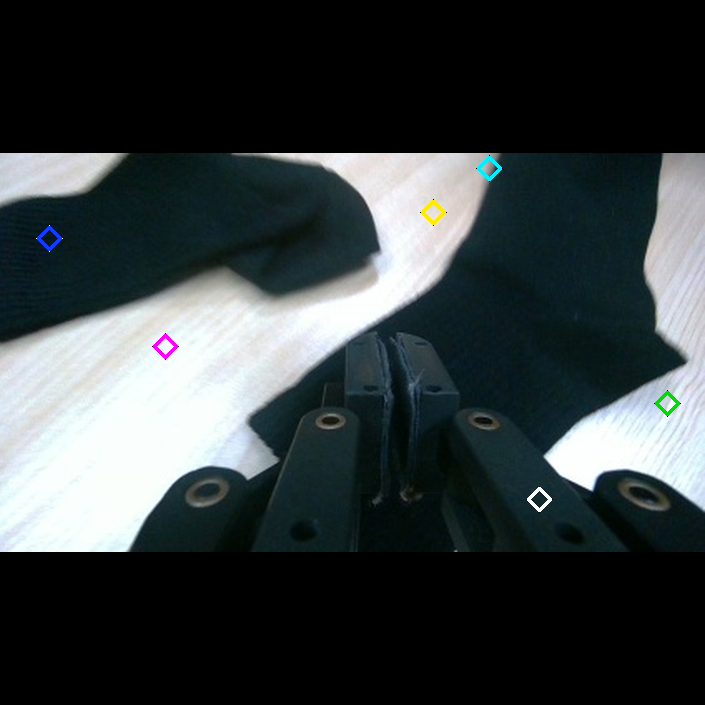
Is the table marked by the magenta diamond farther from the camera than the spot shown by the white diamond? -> Yes.
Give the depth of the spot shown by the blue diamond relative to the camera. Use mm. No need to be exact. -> Roughly 159 mm.
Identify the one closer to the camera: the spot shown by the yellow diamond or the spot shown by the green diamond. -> The spot shown by the green diamond, by the look of it.
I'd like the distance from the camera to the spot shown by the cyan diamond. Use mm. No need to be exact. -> Close to 194 mm.
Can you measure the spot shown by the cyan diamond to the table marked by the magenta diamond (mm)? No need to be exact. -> Best guess: 185 mm.
